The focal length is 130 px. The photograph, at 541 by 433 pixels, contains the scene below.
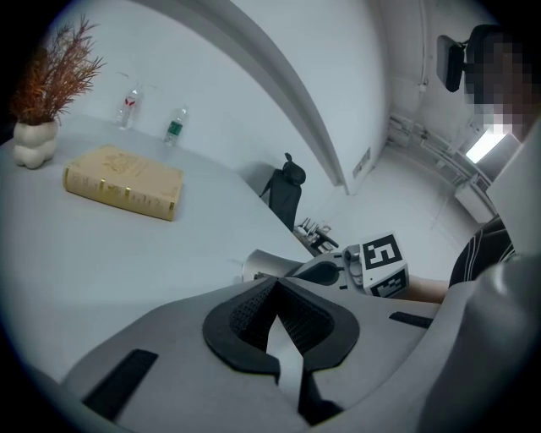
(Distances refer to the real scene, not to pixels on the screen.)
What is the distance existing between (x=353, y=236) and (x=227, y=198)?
2.68m

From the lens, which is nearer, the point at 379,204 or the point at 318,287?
the point at 318,287

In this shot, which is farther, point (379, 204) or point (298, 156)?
point (379, 204)

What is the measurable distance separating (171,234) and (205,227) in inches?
3.04

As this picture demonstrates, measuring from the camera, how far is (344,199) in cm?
250.8

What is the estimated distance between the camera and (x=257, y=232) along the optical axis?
374mm

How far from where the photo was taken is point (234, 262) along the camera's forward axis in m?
0.23

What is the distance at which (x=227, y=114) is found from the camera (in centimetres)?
61.6

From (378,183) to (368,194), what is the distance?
1.100ft

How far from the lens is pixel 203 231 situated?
24.1 centimetres

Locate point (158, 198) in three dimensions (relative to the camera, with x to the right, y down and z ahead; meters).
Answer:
(-0.192, -0.029, 0.171)

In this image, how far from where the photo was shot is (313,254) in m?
0.58

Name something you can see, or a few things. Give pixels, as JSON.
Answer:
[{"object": "case", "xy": [122, 184]}]

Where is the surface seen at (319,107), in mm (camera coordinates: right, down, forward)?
(340, -795, 748)

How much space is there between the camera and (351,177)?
188.8 cm

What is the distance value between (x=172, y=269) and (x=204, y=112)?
790mm

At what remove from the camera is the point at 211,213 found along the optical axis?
0.31 metres

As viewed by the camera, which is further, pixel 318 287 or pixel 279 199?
pixel 279 199
